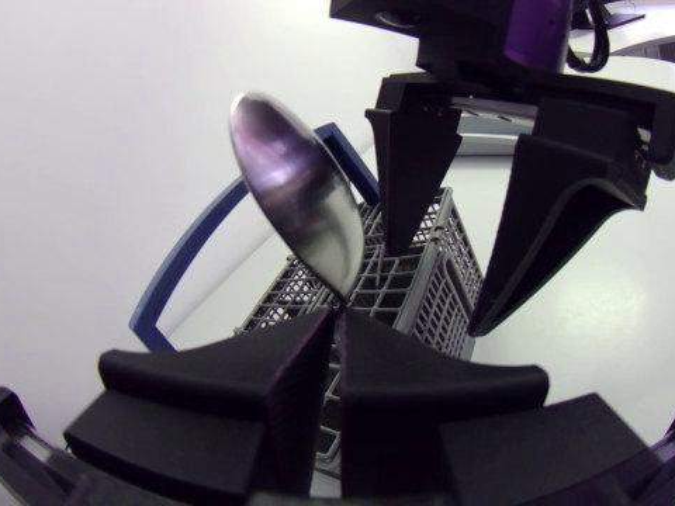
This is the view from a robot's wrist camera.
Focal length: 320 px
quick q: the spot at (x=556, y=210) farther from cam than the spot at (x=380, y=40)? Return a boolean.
false
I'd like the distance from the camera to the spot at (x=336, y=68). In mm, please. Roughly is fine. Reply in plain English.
Somewhere near 816 millimeters.
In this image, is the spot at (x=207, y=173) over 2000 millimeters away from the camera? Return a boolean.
false
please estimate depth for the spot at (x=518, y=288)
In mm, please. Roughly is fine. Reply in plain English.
Estimated at 99 millimeters.
